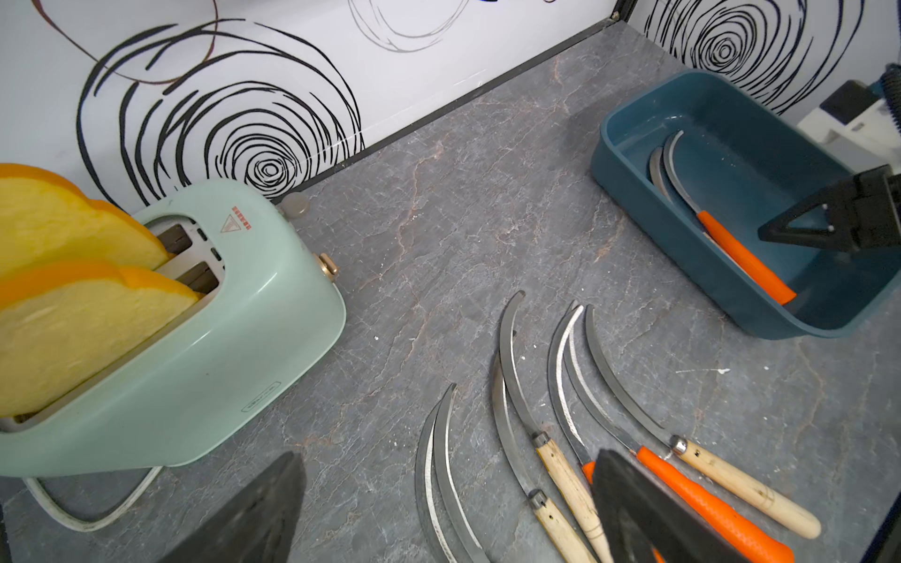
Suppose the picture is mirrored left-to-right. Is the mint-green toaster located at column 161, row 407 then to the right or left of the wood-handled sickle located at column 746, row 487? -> right
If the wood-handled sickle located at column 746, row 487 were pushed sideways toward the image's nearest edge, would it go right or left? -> right
